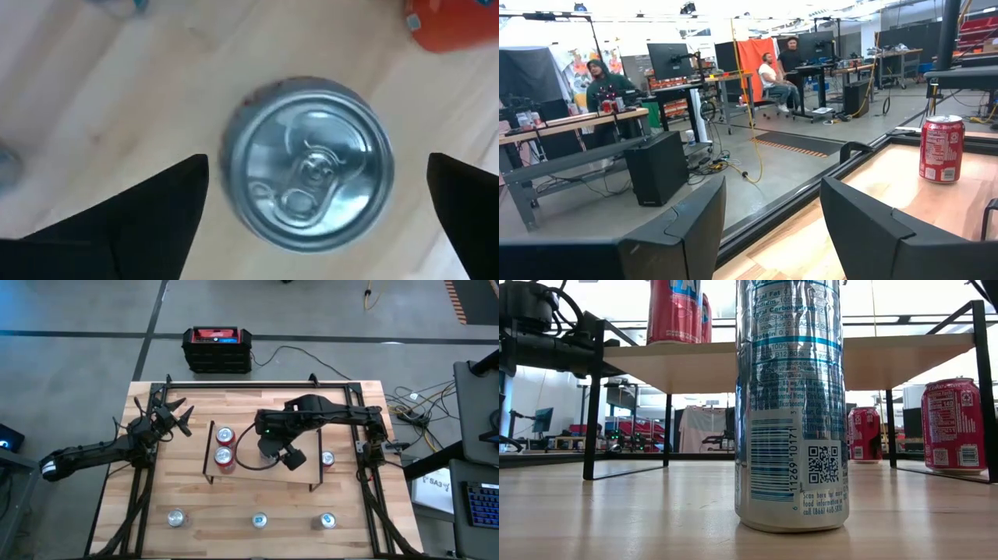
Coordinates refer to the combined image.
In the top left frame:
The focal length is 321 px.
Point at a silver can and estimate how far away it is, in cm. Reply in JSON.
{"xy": [309, 177], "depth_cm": 18.6}
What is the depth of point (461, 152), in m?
0.250
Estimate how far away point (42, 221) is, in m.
0.334
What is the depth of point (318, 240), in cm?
19.0
